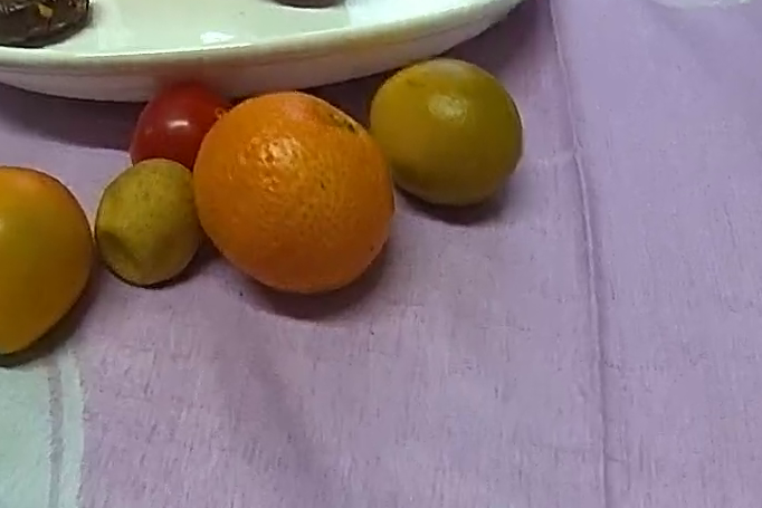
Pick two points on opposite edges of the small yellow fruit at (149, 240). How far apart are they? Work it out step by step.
True size ≈ 2.8 cm
Edge pixels: (136, 164), (157, 284)
Size in pixels = √((157 − 136)² + (284 − 164)²) = 122 px
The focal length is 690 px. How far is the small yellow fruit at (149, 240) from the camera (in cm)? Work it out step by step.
Distance = focal length × true size / size in pixels = 690 × 2.8 / 122 = 15.8 cm
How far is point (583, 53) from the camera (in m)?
0.216
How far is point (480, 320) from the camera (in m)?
0.154
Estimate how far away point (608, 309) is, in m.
0.154
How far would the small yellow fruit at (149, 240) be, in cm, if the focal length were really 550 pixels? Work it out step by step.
Distance = focal length × true size / size in pixels = 550 × 2.8 / 122 = 12.6 cm
